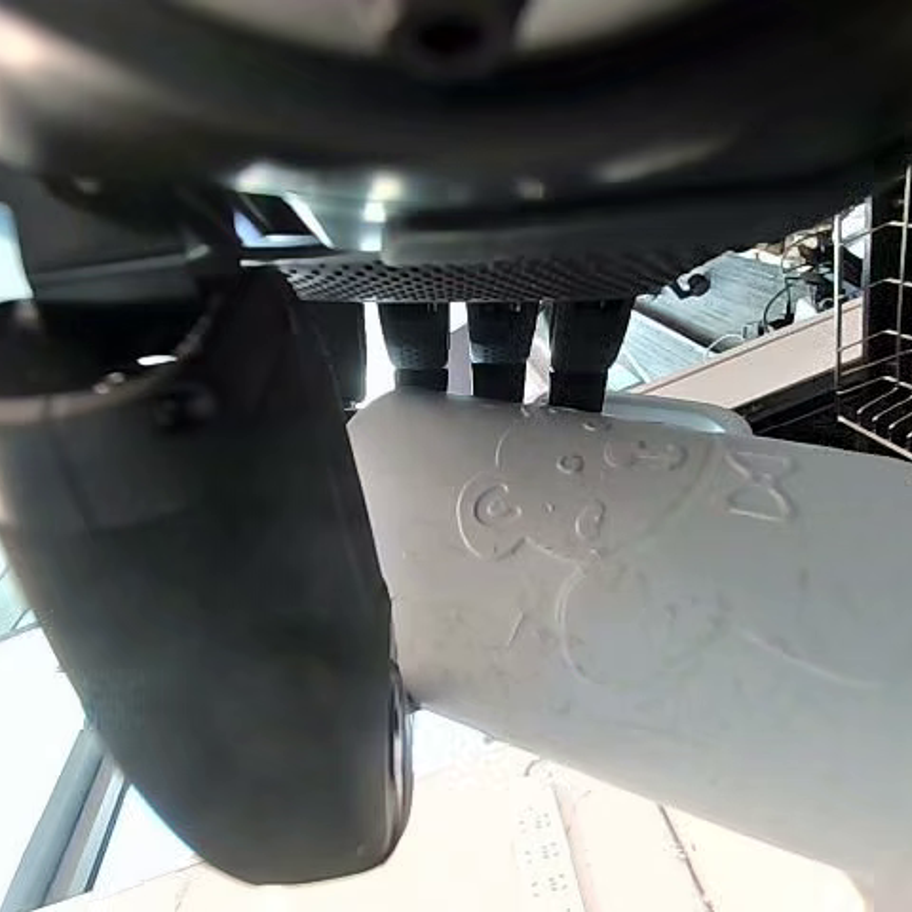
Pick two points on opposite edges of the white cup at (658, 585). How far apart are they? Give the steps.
Actual size ≈ 5.4 cm
Edge pixels: (611, 783), (697, 428)
Size in the image = √((697 - 611)² + (783 - 428)²) = 365 px
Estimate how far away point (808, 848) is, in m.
0.075
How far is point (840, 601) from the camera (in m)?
0.071
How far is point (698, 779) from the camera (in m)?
0.077
